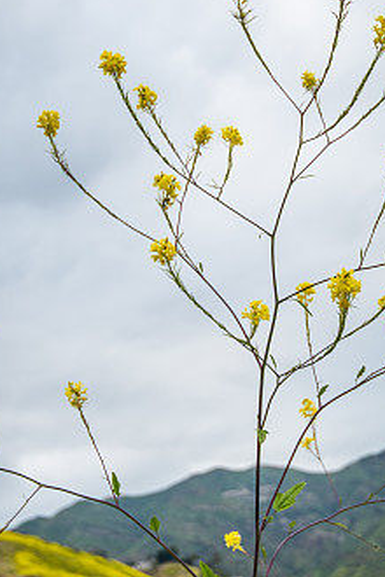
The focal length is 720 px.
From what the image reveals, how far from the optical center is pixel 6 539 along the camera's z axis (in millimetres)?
26904

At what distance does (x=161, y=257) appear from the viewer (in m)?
4.20

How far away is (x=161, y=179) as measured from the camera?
4.29 metres

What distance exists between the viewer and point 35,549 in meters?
26.6
